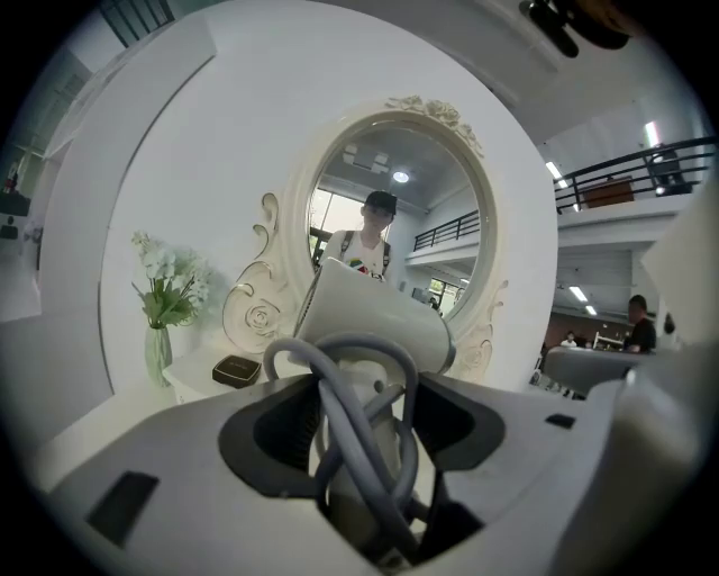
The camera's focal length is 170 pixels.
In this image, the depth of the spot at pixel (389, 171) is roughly 0.349 m.
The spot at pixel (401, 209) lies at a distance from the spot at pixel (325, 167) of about 0.190 m.
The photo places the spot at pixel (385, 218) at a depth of 0.355 m.
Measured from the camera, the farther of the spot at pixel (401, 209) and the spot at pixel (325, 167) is the spot at pixel (401, 209).
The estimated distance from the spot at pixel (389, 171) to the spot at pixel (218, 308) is 0.466 m.
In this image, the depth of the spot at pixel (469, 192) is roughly 0.396 m.
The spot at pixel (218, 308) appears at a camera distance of 0.261 m.
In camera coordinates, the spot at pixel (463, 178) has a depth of 0.390 m.
